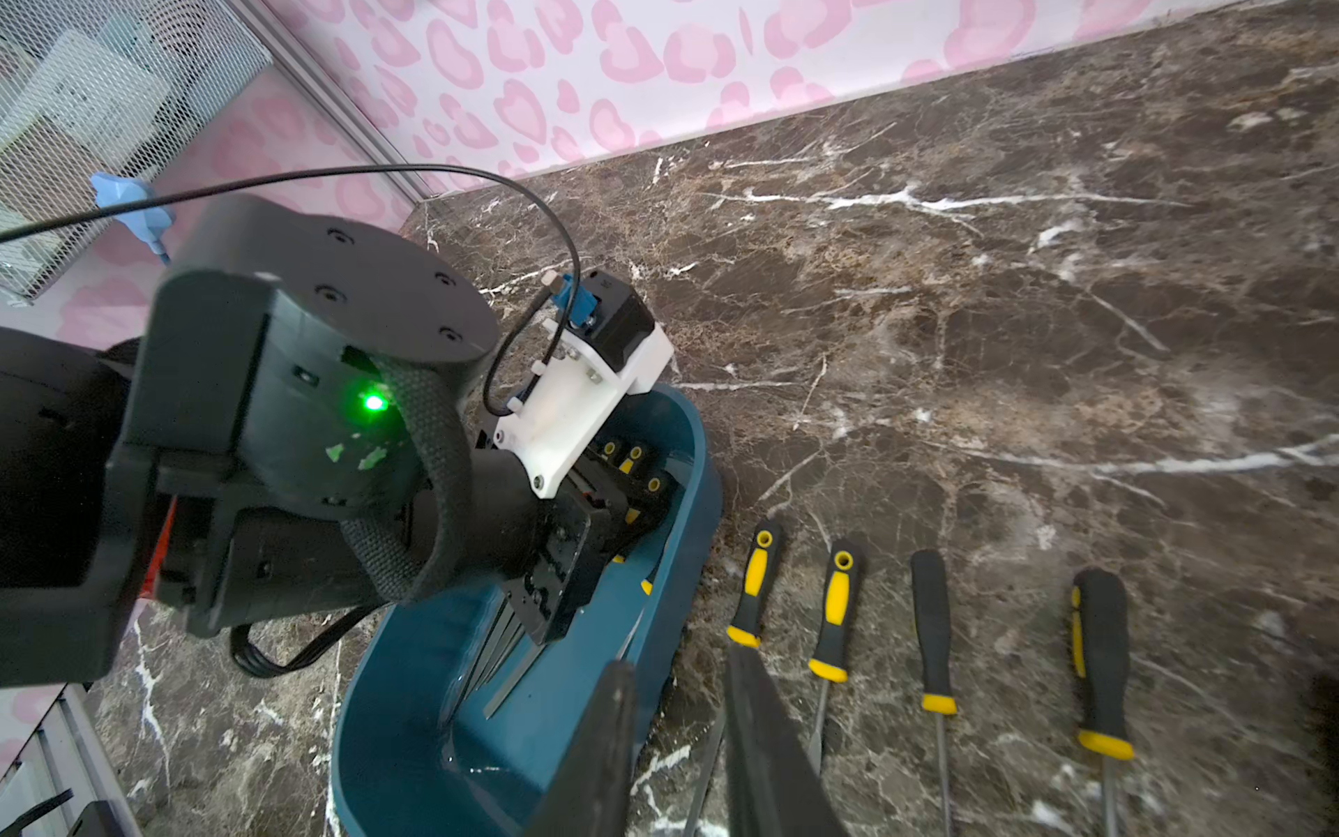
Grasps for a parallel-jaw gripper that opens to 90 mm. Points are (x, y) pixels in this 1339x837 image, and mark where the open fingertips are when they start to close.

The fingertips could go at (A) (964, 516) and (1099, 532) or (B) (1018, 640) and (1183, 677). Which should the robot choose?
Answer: B

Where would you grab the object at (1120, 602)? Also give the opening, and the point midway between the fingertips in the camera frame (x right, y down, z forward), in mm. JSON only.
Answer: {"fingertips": [[1037, 645], [1159, 677]], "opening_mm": 37, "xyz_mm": [172, 90, 186]}

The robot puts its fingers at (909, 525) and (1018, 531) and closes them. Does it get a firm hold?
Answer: No

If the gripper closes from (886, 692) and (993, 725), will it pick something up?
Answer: Yes

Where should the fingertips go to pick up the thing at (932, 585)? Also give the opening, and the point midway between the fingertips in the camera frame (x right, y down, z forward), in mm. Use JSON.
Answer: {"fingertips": [[888, 624], [978, 636]], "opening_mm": 36, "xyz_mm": [122, 90, 213]}

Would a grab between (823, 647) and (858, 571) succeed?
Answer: No

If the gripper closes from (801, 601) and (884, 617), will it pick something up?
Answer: Yes

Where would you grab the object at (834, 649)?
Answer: [[803, 598], [879, 617]]

